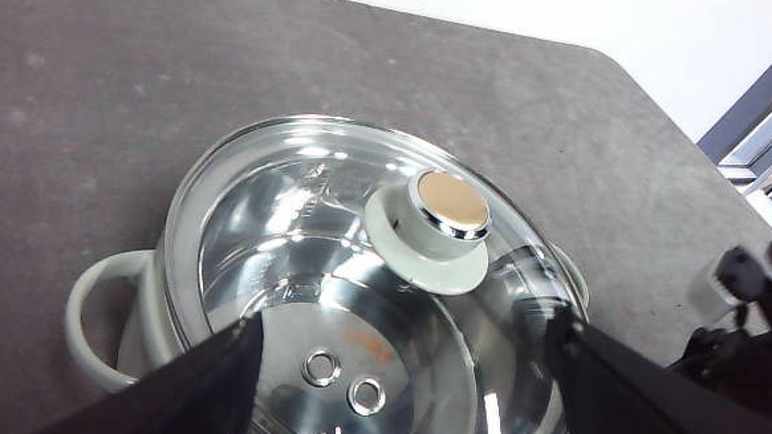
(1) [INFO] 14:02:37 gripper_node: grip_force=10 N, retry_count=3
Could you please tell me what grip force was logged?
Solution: The logged grip force was 10 N.
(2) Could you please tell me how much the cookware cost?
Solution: I can't tell its price from the photo.
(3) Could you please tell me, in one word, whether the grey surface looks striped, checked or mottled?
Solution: Mottled
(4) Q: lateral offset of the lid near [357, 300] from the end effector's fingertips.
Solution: 3.4cm left.
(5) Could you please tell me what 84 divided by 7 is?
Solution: It is 12.
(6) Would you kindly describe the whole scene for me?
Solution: A shiny metal pot with pale green handles sits on a grey surface, covered by a clear glass lid with a pale green knob that has a tan top. Dark gripper fingers reach in from the bottom of the view, and more dark equipment is visible at the right. A bright white area lies beyond the edge of the surface.
